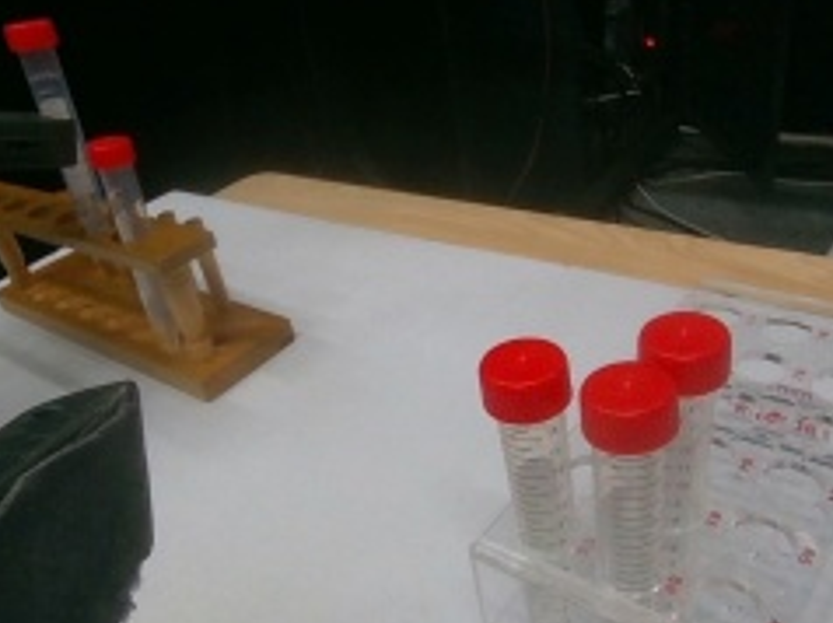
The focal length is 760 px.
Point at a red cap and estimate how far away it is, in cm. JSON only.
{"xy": [523, 365], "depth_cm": 17.3}
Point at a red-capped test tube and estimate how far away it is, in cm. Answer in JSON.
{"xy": [29, 43], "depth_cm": 36.2}
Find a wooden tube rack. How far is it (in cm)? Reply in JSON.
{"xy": [75, 295], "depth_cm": 50.8}
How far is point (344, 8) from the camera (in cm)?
153.0
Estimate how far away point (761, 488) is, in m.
0.21
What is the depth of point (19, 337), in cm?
50.0
